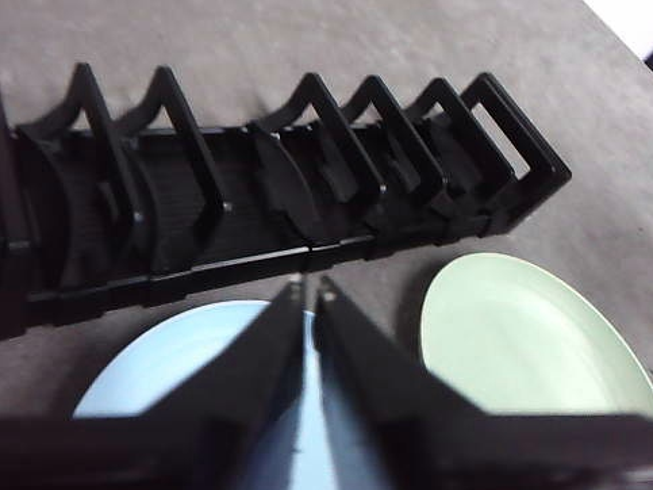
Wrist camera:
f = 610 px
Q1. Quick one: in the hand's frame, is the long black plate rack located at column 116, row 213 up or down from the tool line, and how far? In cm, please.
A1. In gripper coordinates, the vertical correction needed to align with the long black plate rack located at column 116, row 213 is 5.4 centimeters down.

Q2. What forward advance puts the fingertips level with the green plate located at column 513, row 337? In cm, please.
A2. About 25.7 centimeters along the axis.

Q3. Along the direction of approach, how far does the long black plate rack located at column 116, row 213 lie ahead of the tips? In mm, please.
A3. 163 millimeters in the pointing direction.

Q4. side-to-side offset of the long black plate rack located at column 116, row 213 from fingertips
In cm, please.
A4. For the long black plate rack located at column 116, row 213: 9.7 centimeters to the left.

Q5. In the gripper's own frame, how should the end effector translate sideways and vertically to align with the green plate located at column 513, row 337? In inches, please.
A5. To line the gripper up with the green plate located at column 513, row 337 in its own frame, it should move 5.7 inches to the right and 7.6 inches down.

